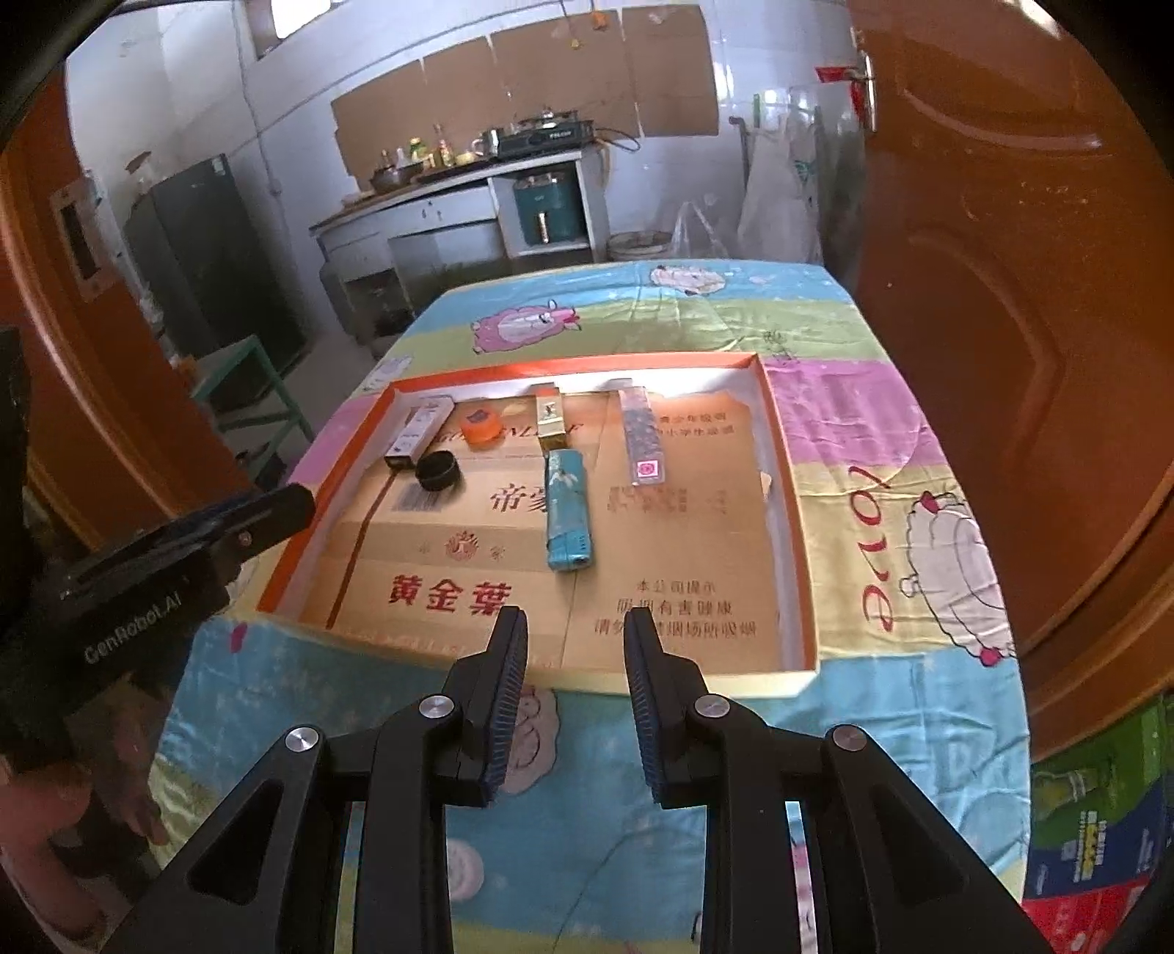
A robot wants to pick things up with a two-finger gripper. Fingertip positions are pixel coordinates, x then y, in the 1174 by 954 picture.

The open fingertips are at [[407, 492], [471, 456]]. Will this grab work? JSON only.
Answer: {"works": true}

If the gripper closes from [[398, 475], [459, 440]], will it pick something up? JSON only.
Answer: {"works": false, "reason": "slips"}

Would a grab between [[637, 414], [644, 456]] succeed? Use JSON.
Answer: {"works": false, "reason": "too_narrow"}

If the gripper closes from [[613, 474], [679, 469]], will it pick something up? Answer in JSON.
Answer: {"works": true}

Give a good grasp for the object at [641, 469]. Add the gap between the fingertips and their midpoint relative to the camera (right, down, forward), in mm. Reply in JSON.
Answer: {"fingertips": [[608, 437], [671, 430]], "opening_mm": 41, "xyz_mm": [40, -44, 288]}

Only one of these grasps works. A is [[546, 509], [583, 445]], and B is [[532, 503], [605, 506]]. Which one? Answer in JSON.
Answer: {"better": "B", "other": "finger_hits_object"}

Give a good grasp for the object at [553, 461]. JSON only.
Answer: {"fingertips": [[531, 516], [608, 503]]}

